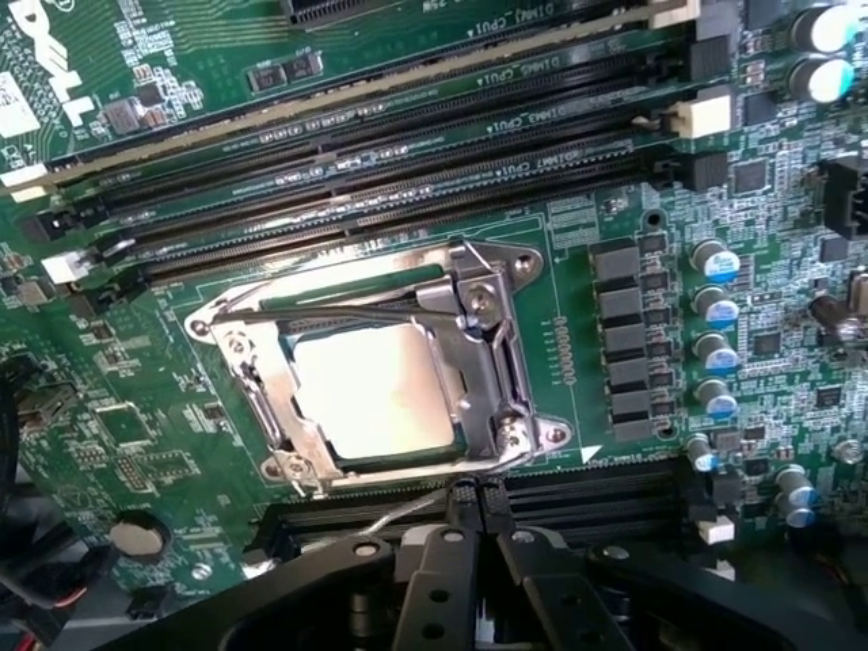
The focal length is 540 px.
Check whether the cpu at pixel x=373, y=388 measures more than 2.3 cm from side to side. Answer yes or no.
Yes.
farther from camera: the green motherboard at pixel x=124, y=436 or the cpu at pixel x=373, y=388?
The green motherboard.
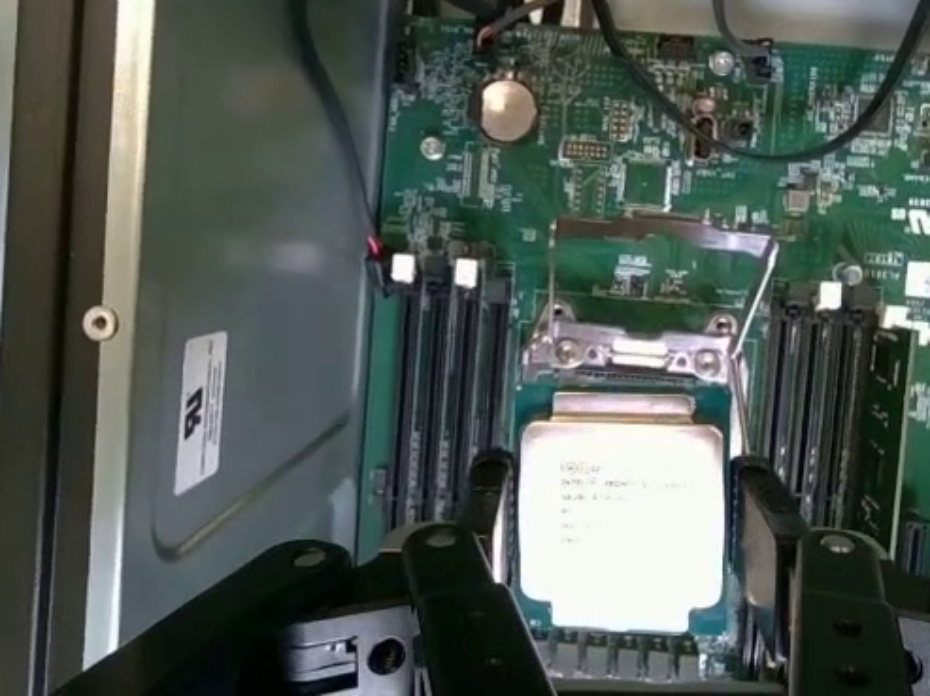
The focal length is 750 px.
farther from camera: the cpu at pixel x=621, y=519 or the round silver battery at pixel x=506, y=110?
The round silver battery.
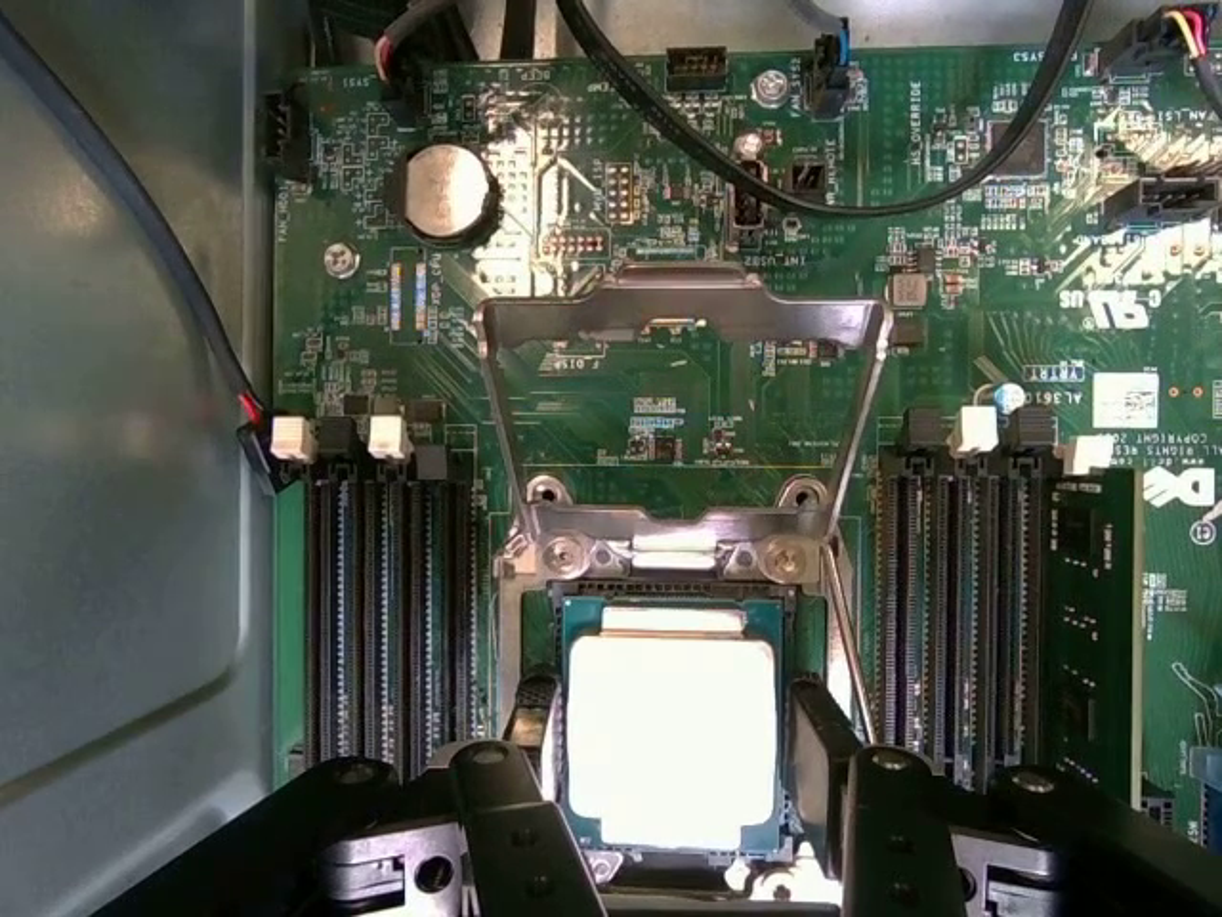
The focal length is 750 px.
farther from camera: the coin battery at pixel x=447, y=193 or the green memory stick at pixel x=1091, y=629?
The coin battery.
